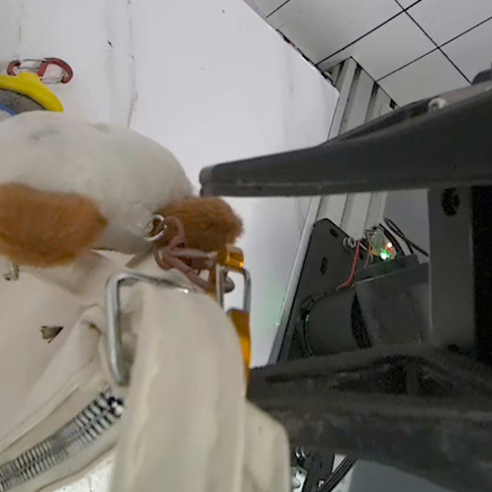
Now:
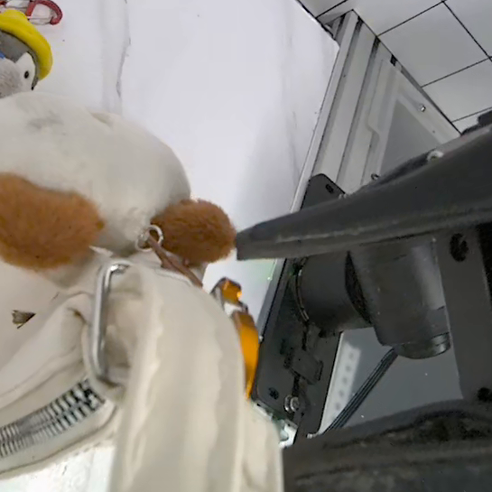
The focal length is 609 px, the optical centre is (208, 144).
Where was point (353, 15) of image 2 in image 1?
[351, 62]
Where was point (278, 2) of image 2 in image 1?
[279, 52]
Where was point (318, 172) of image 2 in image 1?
[321, 217]
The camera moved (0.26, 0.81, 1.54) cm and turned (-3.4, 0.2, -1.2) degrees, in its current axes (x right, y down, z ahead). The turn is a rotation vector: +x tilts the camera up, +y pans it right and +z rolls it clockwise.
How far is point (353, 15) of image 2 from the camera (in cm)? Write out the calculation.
Same point in image 1: (351, 62)
Lens distortion: small, but non-square pixels can throw off triangulation
Estimated depth ≈ 65.1 cm
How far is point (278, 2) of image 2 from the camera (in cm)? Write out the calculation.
Same point in image 1: (279, 52)
Lens distortion: small, but non-square pixels can throw off triangulation
Estimated depth ≈ 59.2 cm
